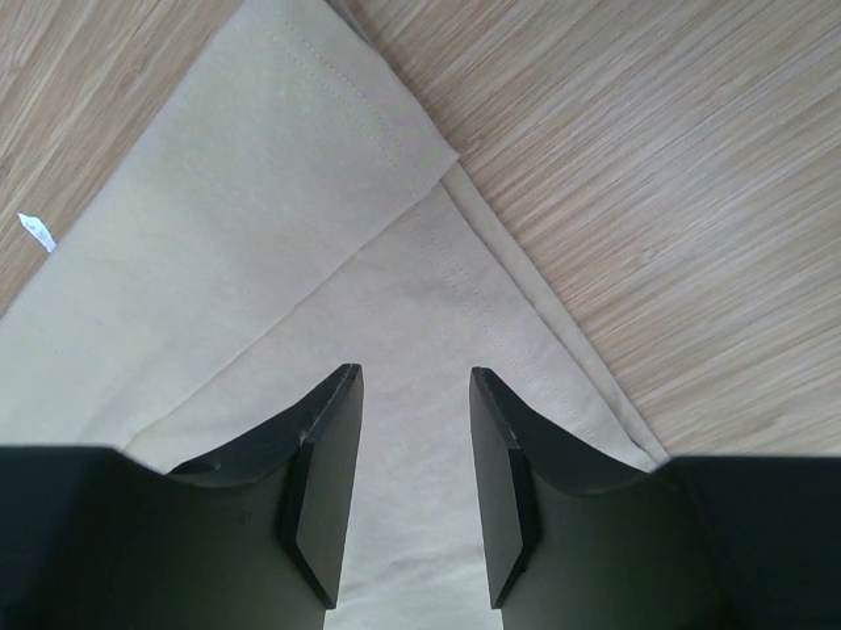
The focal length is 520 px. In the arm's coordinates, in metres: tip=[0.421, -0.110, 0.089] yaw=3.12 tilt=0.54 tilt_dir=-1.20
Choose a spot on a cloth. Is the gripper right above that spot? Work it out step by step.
Cloth: pixel (276, 239)
Going straight down, the gripper lands at: (454, 296)
Error right in the picture ≈ -0.076 m
Error up in the picture ≈ 0.020 m
Picture right, in the arm's axes = (cos(yaw), sin(yaw)) = (cos(3.12), sin(3.12)) = (-1.000, 0.022)
Picture up, in the arm's axes = (-sin(yaw), cos(yaw)) = (-0.022, -1.000)
Move = error right × picture right + error up × picture up = -0.076 × (-1.000, 0.022) + 0.020 × (-0.022, -1.000) = (0.076, -0.022) m
New position = tip + move = (0.421, -0.110) + (0.076, -0.022) = (0.497, -0.132) m
Length of the move = √(0.076² + (-0.022)²) = 0.079 m
Lined up (within 0.02 m)? 0.079 ≥ 0.02, so no
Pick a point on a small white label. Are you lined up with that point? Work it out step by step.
Small white label: pixel (33, 223)
Going straight down, the gripper lands at: (454, 296)
Error right in the picture ≈ -0.204 m
Error up in the picture ≈ 0.021 m
Picture right, in the arm's axes = (cos(yaw), sin(yaw)) = (cos(3.12), sin(3.12)) = (-1.000, 0.022)
Picture up, in the arm's axes = (-sin(yaw), cos(yaw)) = (-0.022, -1.000)
Move = error right × picture right + error up × picture up = -0.204 × (-1.000, 0.022) + 0.021 × (-0.022, -1.000) = (0.204, -0.025) m
New position = tip + move = (0.421, -0.110) + (0.204, -0.025) = (0.625, -0.135) m
Length of the move = √(0.204² + (-0.025)²) = 0.206 m
Lined up (within 0.02 m)? 0.206 ≥ 0.02, so no
